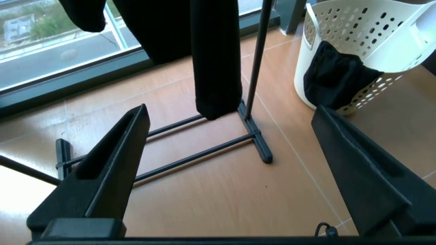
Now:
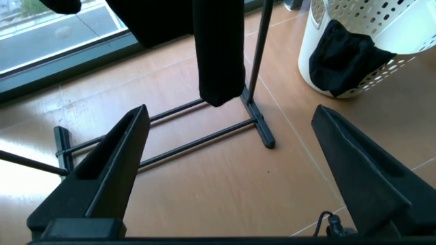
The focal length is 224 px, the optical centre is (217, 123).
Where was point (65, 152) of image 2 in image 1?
[65, 164]
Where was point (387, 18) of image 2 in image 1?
[375, 42]
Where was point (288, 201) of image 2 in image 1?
[286, 216]
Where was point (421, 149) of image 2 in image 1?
[416, 165]
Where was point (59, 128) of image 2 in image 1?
[61, 140]
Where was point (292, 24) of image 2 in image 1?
[288, 47]
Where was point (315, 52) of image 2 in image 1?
[309, 71]
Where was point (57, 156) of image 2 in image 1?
[57, 168]
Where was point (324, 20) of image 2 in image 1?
[316, 41]
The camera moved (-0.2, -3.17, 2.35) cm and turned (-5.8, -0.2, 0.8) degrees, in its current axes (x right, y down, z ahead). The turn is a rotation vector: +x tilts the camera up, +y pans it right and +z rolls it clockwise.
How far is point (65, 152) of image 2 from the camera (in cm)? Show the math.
Match in image 1: (65, 164)
Lens distortion: small
With the camera's turn undone = (65, 164) rotated by (5.8, 0.2, -0.8) degrees = (69, 143)
Disparity in y = 143 − 152 = -9 px, too small to triangulate
Depth by eye ≈ 84.8 cm
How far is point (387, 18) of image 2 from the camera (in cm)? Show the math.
Match in image 1: (375, 42)
Lens distortion: small
With the camera's turn undone = (375, 42) rotated by (5.8, 0.2, -0.8) degrees = (382, 13)
Disparity in x = 382 − 387 = -5 px, too small to triangulate
Depth by eye ≈ 82.7 cm
